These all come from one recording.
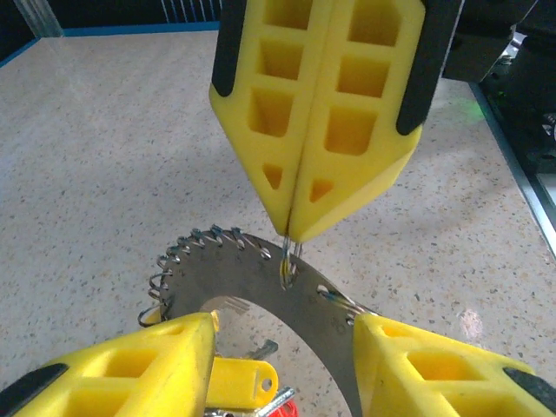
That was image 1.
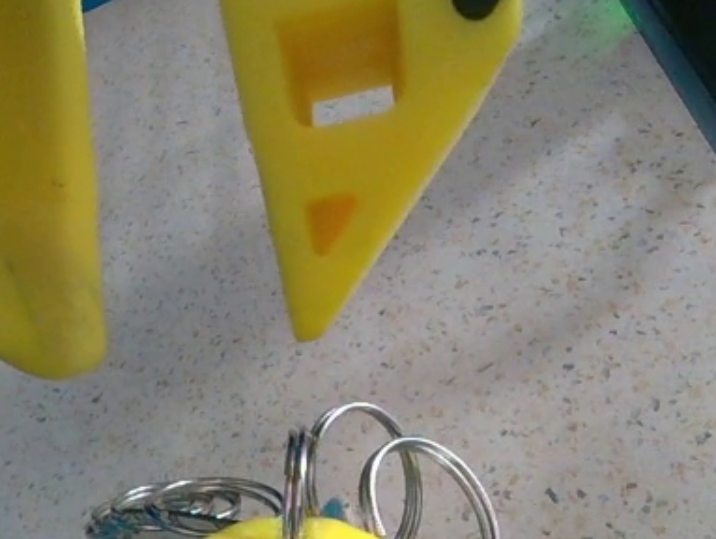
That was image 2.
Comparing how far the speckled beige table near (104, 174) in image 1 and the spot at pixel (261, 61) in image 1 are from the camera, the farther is the speckled beige table near (104, 174) in image 1.
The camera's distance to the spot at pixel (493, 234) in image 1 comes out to 25.4 cm.
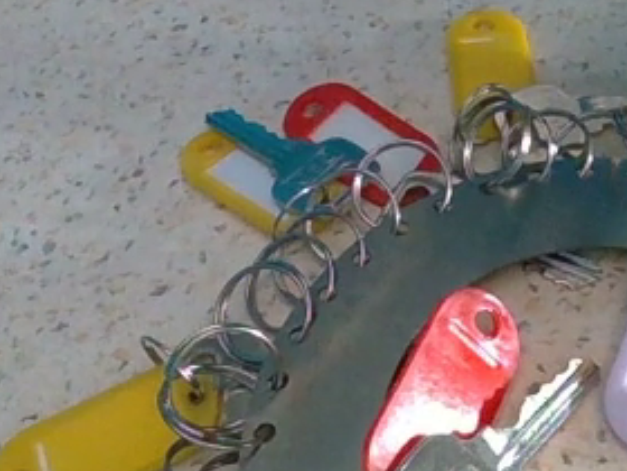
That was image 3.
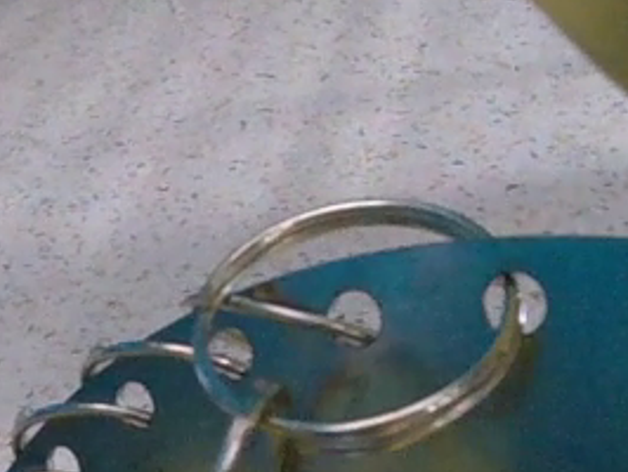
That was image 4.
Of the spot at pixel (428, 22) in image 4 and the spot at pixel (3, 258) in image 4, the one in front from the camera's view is the spot at pixel (3, 258) in image 4.
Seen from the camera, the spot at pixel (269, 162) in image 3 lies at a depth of 22.4 cm.
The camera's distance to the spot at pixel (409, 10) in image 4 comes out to 43.2 cm.
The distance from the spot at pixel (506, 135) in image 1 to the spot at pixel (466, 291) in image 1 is 18.9 cm.
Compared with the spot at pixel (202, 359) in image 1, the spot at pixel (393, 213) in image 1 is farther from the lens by 19.4 cm.
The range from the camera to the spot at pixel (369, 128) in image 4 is 34.3 cm.
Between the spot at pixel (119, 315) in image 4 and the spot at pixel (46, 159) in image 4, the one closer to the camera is the spot at pixel (119, 315) in image 4.
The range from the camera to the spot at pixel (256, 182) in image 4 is 31.8 cm.
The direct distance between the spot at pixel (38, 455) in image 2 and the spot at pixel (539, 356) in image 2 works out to 23.1 cm.
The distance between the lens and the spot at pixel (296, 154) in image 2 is 6.7 cm.
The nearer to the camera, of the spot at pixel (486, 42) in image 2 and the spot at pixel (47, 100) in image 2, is the spot at pixel (486, 42) in image 2.
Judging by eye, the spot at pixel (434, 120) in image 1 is 35.4 cm from the camera.
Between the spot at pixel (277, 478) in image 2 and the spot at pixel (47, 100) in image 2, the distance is 22.1 cm.
